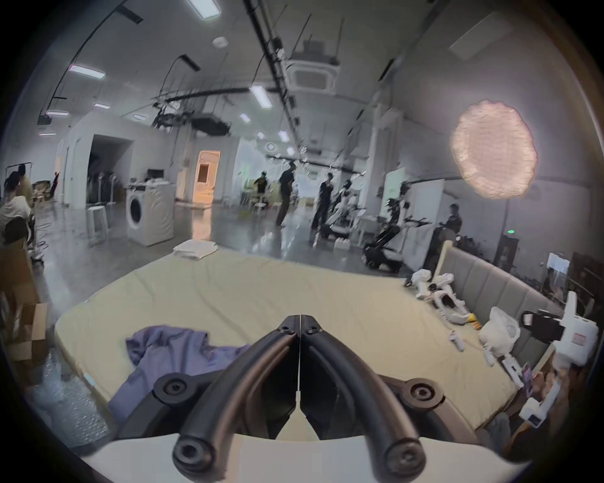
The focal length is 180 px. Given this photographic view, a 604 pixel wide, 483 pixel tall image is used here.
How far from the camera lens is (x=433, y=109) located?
376.7 centimetres

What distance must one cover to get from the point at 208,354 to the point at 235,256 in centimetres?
77.7

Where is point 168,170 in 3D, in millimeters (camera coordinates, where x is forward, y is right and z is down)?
(5442, -5351, -2877)

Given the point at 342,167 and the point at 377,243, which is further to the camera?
the point at 342,167

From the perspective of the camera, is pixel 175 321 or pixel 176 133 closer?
pixel 175 321

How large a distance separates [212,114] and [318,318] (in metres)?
6.979

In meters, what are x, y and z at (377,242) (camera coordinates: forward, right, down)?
(2.863, 1.277, 0.012)

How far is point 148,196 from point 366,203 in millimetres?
5888

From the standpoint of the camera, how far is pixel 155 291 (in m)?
0.555

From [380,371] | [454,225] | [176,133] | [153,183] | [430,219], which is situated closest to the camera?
[380,371]

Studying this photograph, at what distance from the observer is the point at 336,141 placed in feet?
21.904

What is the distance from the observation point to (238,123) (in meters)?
6.068

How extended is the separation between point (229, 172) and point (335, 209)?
4548 mm

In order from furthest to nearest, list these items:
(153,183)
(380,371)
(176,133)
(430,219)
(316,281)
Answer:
(176,133), (430,219), (153,183), (316,281), (380,371)

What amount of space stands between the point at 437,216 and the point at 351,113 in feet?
19.165

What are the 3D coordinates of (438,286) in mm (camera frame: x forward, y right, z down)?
(1024, 987, 322)

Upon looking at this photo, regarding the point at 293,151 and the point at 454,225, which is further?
the point at 293,151

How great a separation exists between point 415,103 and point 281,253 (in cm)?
645.2

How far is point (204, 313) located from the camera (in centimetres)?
54.5

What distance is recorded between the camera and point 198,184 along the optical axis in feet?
20.751

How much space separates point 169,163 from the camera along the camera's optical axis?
5376 millimetres

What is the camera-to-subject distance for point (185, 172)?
19.508 feet

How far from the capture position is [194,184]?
6263mm
